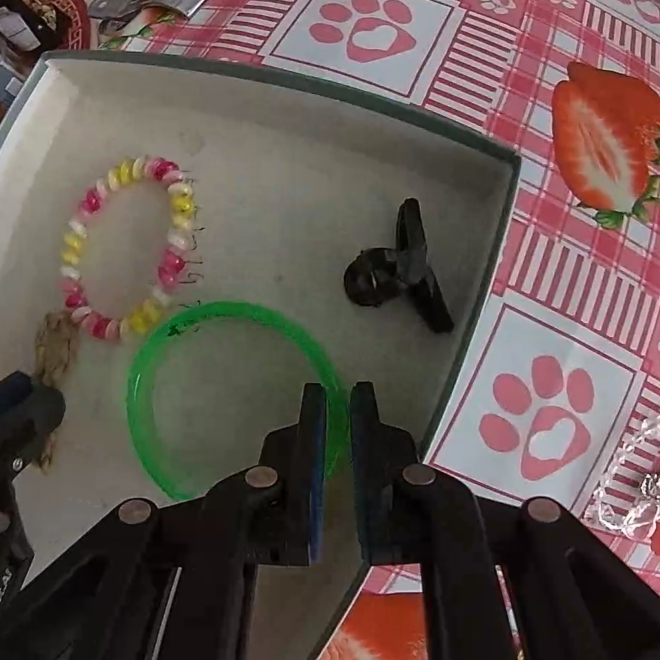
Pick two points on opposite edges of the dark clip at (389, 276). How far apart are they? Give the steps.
Physical size: about 2.8 cm
Opposite edges: (345, 289), (429, 265)
Size in the image = sqrt((429 - 345)^2 + (289 - 265)^2) = 87 px
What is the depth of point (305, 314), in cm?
13.5
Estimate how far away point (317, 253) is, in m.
0.137
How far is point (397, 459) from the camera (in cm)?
8.1
